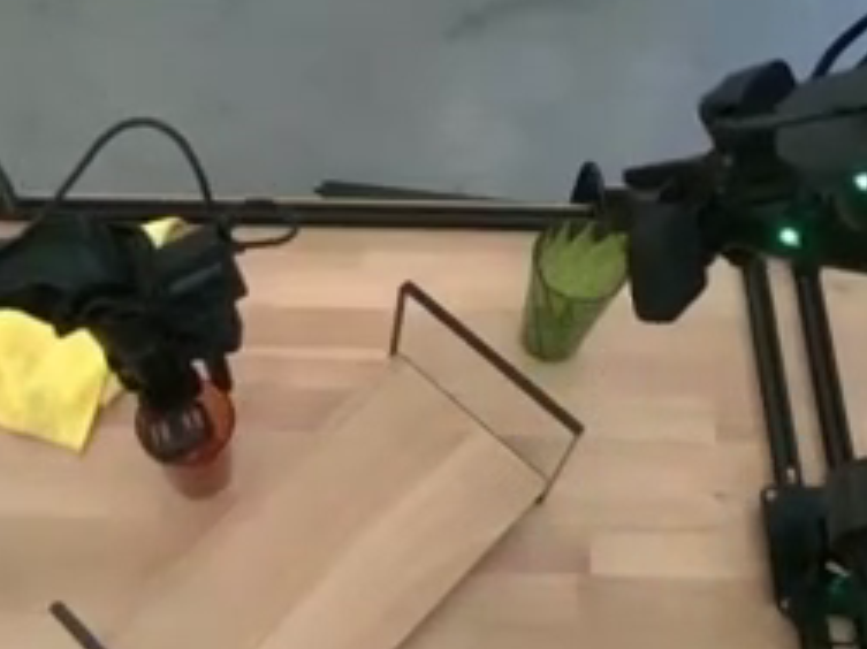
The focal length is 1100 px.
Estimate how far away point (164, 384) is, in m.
0.947
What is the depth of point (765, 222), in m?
0.617
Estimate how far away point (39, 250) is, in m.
0.778
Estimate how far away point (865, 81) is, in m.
0.523
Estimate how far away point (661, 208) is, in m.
0.614
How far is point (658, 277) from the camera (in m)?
0.609
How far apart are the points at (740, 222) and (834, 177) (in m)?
0.102
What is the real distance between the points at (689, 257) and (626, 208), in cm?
8.7
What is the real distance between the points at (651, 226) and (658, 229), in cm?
0.4
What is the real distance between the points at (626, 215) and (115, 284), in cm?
35.6
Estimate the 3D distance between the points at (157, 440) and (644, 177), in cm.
44.1
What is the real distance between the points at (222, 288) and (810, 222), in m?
0.436
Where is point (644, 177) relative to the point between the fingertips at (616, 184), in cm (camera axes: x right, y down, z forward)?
1.7, -0.4, -0.3
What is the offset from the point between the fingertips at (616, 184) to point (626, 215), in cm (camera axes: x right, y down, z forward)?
-0.1, 2.5, -2.7
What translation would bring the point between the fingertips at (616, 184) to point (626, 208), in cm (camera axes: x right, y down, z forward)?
-0.2, 2.1, -3.0
